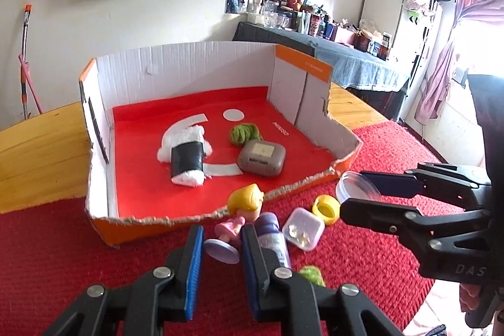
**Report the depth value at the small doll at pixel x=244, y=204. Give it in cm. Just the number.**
12.3

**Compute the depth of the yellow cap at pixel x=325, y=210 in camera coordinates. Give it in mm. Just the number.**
211

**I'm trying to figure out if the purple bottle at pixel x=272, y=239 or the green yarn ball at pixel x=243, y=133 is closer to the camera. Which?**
purple bottle

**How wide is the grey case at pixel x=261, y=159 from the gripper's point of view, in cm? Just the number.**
4.8

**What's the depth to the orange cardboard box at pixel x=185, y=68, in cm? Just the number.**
29.2

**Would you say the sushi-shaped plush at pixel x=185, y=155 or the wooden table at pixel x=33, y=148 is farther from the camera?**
wooden table

